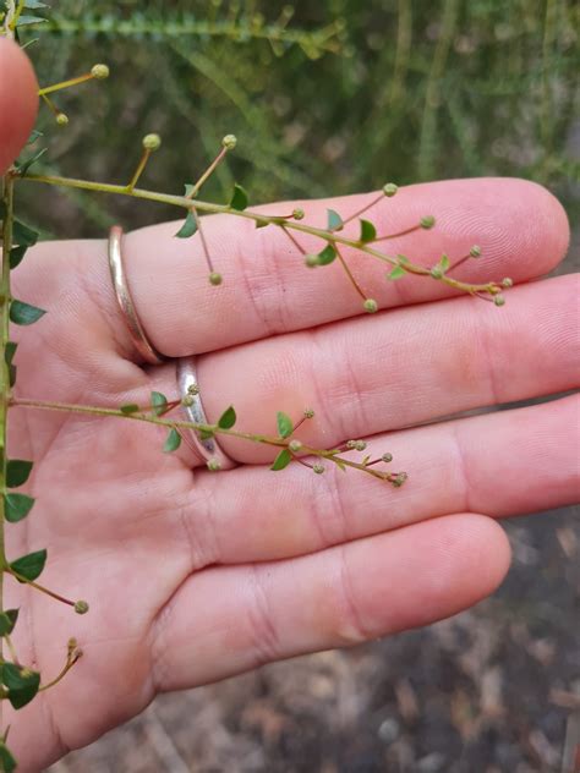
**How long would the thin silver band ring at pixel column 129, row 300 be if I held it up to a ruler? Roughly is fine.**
~21 mm

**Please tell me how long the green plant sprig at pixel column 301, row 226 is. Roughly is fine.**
~62 mm

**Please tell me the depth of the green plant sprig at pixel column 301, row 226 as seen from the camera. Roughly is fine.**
~157 mm

